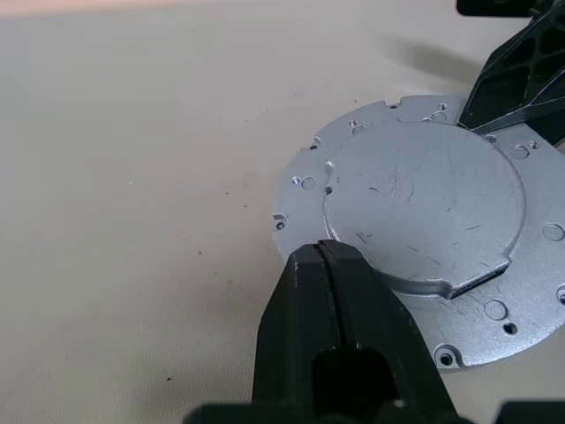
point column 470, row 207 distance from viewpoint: 10cm.
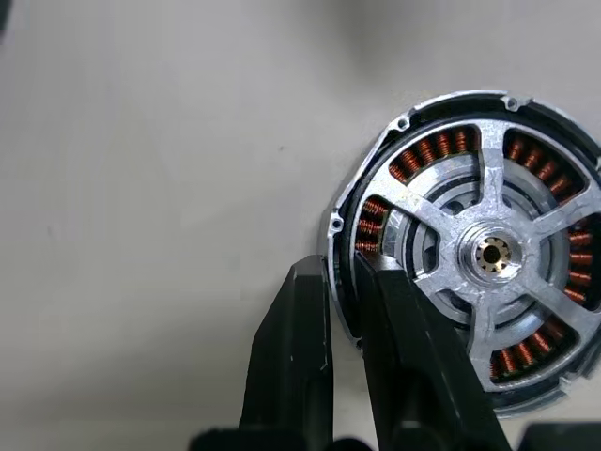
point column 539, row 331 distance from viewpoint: 11cm.
